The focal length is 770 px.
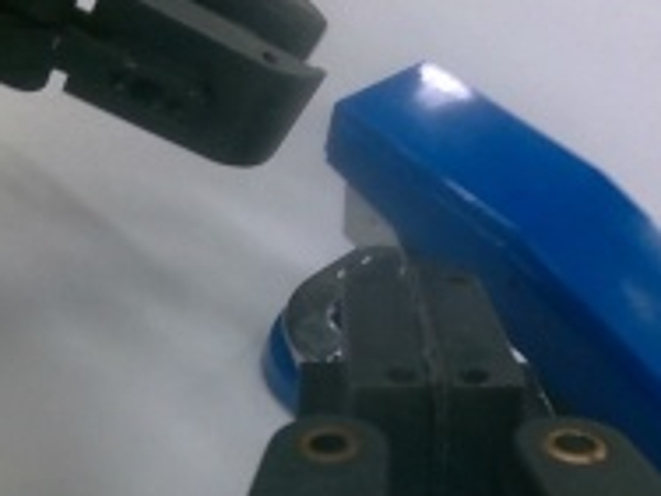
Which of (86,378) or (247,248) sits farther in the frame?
(247,248)

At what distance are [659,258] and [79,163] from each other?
0.16 metres

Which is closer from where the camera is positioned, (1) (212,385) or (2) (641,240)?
(2) (641,240)

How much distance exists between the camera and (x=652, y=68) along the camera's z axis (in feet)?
0.81

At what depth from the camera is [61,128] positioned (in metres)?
0.23

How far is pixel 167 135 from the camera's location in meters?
0.14

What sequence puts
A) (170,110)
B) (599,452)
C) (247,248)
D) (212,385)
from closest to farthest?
1. (599,452)
2. (170,110)
3. (212,385)
4. (247,248)

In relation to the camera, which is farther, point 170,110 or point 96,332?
point 96,332

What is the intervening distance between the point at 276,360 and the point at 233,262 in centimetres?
3.8

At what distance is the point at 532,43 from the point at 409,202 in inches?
6.31

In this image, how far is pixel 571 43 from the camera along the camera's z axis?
259mm

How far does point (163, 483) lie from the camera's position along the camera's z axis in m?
0.14

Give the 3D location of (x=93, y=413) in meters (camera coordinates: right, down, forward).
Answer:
(-0.048, 0.033, 0.153)

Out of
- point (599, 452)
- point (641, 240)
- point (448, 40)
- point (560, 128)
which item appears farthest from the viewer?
point (448, 40)

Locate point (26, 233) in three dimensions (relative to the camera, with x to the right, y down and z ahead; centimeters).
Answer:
(-7.6, -0.3, 19.2)

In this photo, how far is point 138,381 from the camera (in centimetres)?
15.8

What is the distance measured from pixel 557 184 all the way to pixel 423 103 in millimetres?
27

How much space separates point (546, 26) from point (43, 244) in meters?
0.18

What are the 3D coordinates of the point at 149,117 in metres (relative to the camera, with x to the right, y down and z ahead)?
(-0.032, -0.023, 0.136)

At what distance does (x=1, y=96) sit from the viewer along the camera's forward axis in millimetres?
239

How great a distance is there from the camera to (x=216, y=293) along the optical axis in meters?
0.18

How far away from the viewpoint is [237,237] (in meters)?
0.19

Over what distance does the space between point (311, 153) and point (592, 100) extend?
8.9 centimetres
